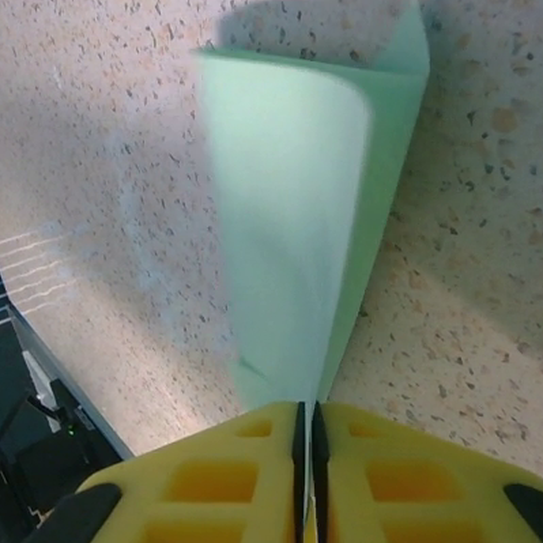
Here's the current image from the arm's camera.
Find the offset of the paper at (x=309, y=136) from the fingertip point, expressed in the gripper frame.
A. 0.0 inches right, 1.4 inches down and 2.1 inches forward
B. 0.0 inches right, 1.4 inches up and 2.1 inches forward
B
